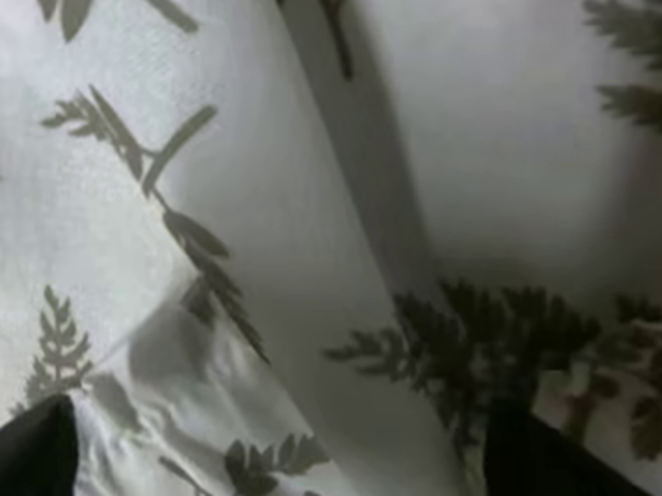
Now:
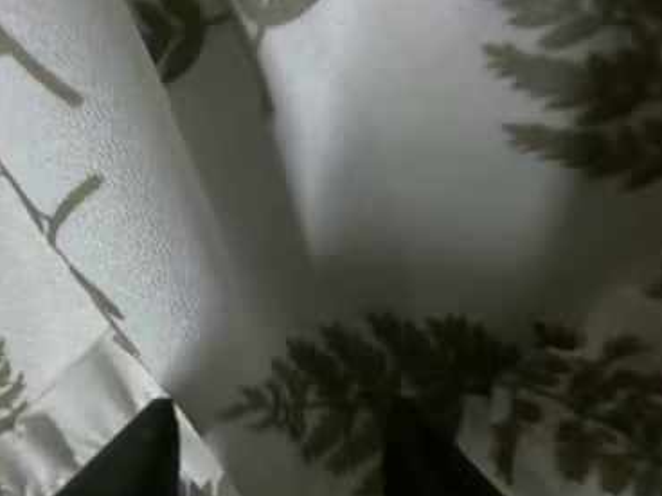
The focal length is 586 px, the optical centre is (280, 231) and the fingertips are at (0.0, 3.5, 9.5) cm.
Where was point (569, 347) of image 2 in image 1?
[655, 320]
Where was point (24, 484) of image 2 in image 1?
[87, 442]
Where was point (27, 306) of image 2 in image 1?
[94, 267]
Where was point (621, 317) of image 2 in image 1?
out of view
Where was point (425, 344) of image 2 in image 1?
[501, 314]
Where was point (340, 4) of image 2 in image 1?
out of view
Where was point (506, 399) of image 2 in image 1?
[583, 373]
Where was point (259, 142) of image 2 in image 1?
[342, 105]
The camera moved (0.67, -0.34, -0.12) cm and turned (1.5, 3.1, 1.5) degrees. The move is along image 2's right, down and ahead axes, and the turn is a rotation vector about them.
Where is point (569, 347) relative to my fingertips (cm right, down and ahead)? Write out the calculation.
Same point in image 1: (655, 320)
Lens distortion: small
Without the rotation = (655, 320) rotated by (-1.5, -3.1, -1.5) degrees = (615, 323)
Shift in x = 615 - 569 = 46 px
Pixels from centre = 615 - 280 = 335 px
Depth = (focal length × move right - pixels from centre × move ahead) / shift = (586 × 0.67 - 335 × (-0.12)) / 46 = (392.62 - (-40.2)) / 46 = 432.82 / 46 = 9.4 cm
Right of the camera = (x - centre x) × depth / focal length = (569 - 280) × 9.4 / 586 = 4.6 cm
Down from the camera = (y - centre y) × depth / focal length = (347 - 231) × 9.4 / 586 = 1.9 cm
From the fingertips = (right, down, depth) - fingertips = (4.6, 1.9, 9.4) - (0.0, 3.5, 9.5) = (4.6, -1.6, -0.1) cm
Between the fingers? maybe
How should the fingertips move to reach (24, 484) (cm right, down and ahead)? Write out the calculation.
Same point in image 1: (87, 442)
Lens distortion: small
Without the rotation = (87, 442) rotated by (-1.5, -3.1, -1.5) degrees = (55, 469)
Shift in x = 55 - 24 = 31 px
Pixels from centre = 55 - 280 = -225 px
Depth = (focal length × move right - pixels from centre × move ahead) / shift = (586 × 0.67 - (-225) × (-0.12)) / 31 = (392.62 - 27) / 31 = 365.62 / 31 = 11.8 cm
Right of the camera = (x - centre x) × depth / focal length = (24 - 280) × 11.8 / 586 = -5.2 cm
Down from the camera = (y - centre y) × depth / focal length = (484 - 231) × 11.8 / 586 = 5.1 cm
From the fingertips = (right, down, depth) - fingertips = (-5.2, 5.1, 11.8) - (0.0, 3.5, 9.5) = (-5.2, 1.6, 2.3) cm
Between the fingers? no
